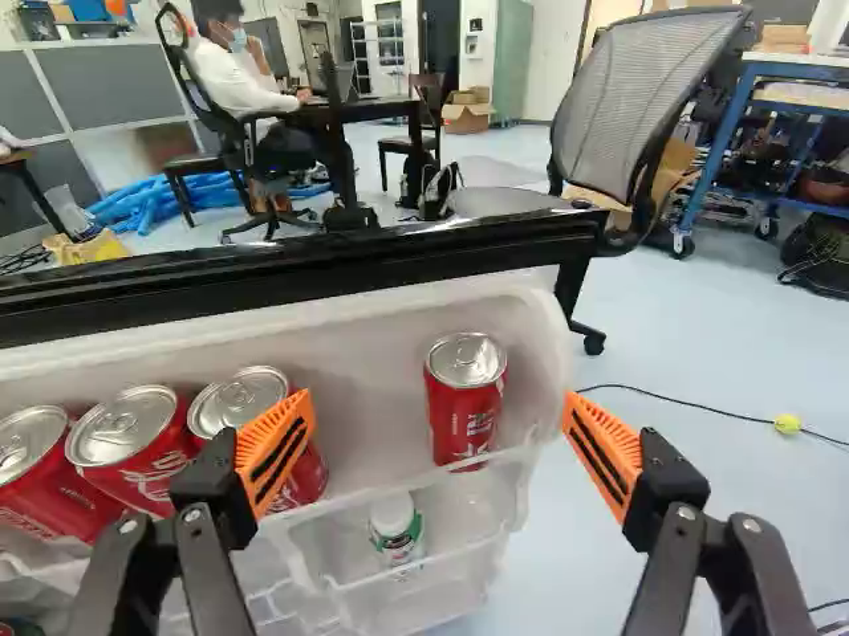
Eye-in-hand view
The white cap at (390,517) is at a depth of 0.292m.
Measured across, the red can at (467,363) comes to 0.047m.
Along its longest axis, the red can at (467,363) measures 0.092m.
